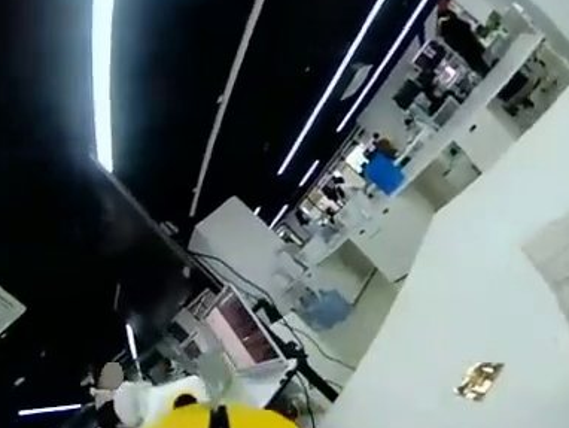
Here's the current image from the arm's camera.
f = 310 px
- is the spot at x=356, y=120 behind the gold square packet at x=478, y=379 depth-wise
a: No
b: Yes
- b
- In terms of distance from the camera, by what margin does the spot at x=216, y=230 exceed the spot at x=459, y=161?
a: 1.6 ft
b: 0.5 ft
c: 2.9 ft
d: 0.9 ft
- c
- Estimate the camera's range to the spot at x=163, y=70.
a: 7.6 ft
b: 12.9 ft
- a
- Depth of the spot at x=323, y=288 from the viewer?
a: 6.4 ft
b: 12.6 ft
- b
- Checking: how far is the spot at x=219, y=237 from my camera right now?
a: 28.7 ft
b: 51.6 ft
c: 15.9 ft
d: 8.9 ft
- c
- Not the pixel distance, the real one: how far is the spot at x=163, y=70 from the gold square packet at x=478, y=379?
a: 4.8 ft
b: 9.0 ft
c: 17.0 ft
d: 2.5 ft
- b
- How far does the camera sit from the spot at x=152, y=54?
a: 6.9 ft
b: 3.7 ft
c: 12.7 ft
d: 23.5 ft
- a
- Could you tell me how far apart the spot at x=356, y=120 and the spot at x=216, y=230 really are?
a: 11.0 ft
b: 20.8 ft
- a
